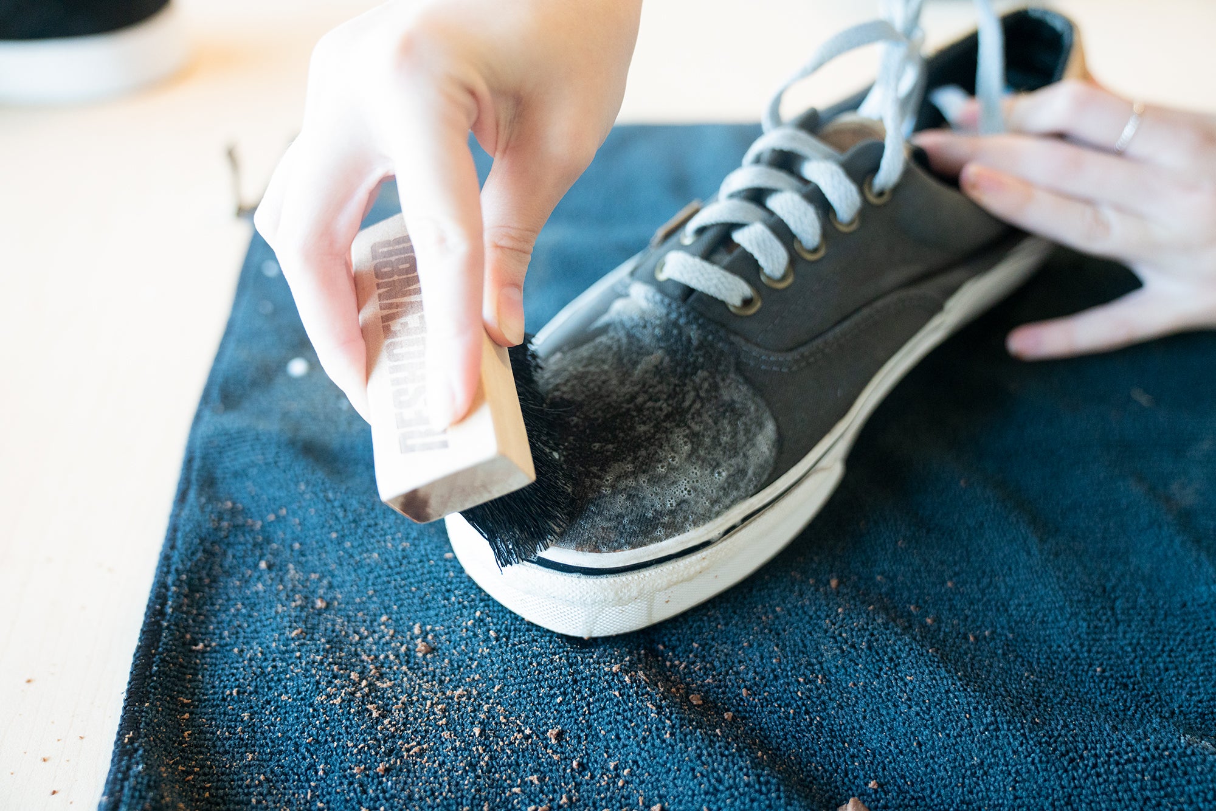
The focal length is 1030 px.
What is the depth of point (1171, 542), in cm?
32.8
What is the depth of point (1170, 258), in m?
0.368
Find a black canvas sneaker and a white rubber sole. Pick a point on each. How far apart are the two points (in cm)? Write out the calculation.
Black canvas sneaker: at (768, 333), depth ≈ 32.0 cm
White rubber sole: at (732, 529), depth ≈ 30.4 cm
Difference across the image ≈ 6.1 cm
Depth difference = 32.0 - 30.4 = 1.6 cm
Distance = √(difference across the image² + depth difference²) = √(6.1² + 1.6²) = 6.3 cm
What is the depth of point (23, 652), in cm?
30.0
